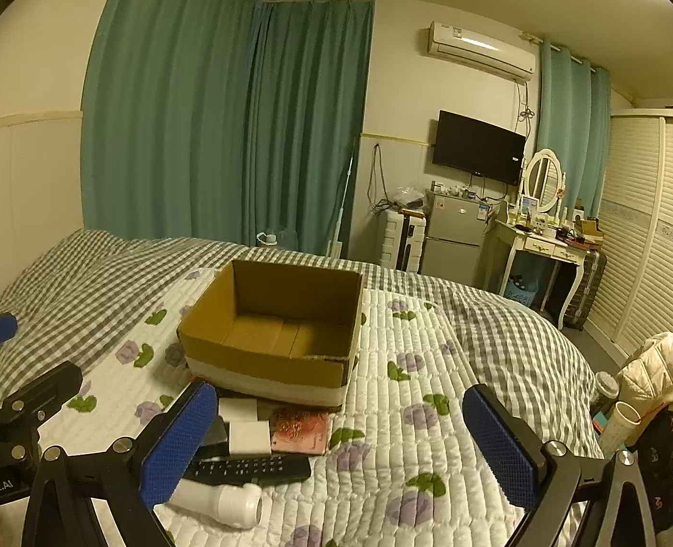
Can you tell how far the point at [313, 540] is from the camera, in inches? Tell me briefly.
The camera is separated from the point at [313, 540] by 7.8 in.
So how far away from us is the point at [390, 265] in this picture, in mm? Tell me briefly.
Seen from the camera, the point at [390, 265] lies at a depth of 1960 mm.
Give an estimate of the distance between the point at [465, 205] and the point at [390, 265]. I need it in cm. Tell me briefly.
Measured point to point, the point at [465, 205] and the point at [390, 265] are 66.0 cm apart.
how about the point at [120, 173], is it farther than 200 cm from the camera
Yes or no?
no
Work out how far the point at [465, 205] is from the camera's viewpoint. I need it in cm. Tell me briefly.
The distance from the camera to the point at [465, 205] is 180.0 cm.
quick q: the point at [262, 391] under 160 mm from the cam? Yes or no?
no
